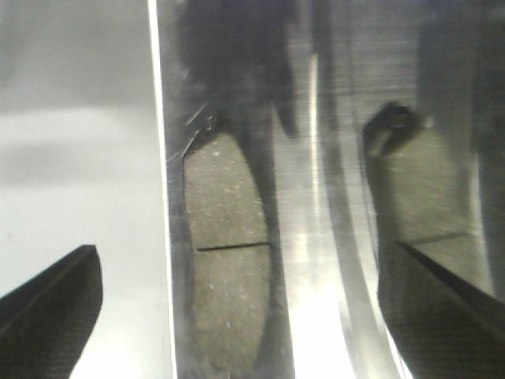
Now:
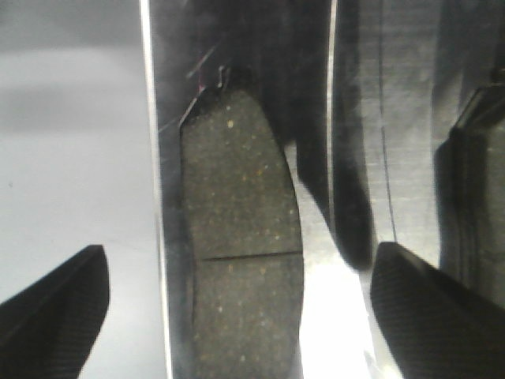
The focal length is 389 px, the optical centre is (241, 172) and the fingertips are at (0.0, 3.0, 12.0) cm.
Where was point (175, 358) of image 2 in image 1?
[177, 333]
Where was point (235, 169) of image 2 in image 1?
[220, 184]
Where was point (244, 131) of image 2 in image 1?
[226, 158]
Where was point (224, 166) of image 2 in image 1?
[213, 182]
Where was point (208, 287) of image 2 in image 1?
[202, 269]
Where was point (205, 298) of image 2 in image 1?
[200, 278]
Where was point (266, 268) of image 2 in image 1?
[243, 255]
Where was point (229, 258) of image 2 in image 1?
[217, 248]
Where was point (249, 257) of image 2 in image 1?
[231, 247]
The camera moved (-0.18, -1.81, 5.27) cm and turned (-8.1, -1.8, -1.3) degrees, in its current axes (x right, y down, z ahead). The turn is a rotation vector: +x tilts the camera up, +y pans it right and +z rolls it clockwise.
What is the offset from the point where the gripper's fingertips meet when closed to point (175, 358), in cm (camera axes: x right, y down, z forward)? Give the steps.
Same point in image 1: (177, 333)
Lens distortion: small
With the camera's turn undone = (177, 333) rotated by (8.1, 1.8, 1.3) degrees = (189, 270)
Shift in y = 270 - 358 = -88 px
Pixels from centre = 270 - 172 = 98 px
Depth = (focal length * move down - pixels from centre * move ahead) / shift = (389 * (-1.81) - 98 * 5.27) / (-88) = (-704.09 - 516.46) / (-88) = -1220.55 / (-88) = 13.9 cm
Right of the camera = (x - centre x) * depth / focal length = (175 - 241) * 13.9 / 389 = -2.4 cm
Down from the camera = (y - centre y) * depth / focal length = (358 - 172) * 13.9 / 389 = 6.6 cm
Offset = (right, down, depth) - fingertips = (-2.4, 6.6, 13.9) - (0.0, 3.0, 12.0) = (-2.4, 3.6, 1.9) cm
If I closed now, would that point be between the fingertips? no
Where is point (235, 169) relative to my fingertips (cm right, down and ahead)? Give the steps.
Same point in image 1: (220, 184)
Lens distortion: small
With the camera's turn undone = (220, 184) rotated by (8.1, 1.8, 1.3) degrees = (233, 129)
Shift in y = 129 - 169 = -40 px
Pixels from centre = 129 - 172 = -43 px
Depth = (focal length * move down - pixels from centre * move ahead) / shift = (389 * (-1.81) - (-43) * 5.27) / (-40) = (-704.09 - (-226.61)) / (-40) = -477.48 / (-40) = 11.9 cm
Right of the camera = (x - centre x) * depth / focal length = (235 - 241) * 11.9 / 389 = -0.2 cm
Down from the camera = (y - centre y) * depth / focal length = (169 - 172) * 11.9 / 389 = -0.1 cm
Offset = (right, down, depth) - fingertips = (-0.2, -0.1, 11.9) - (0.0, 3.0, 12.0) = (-0.2, -3.1, -0.1) cm
If I closed now, would that point be between the fingertips? no
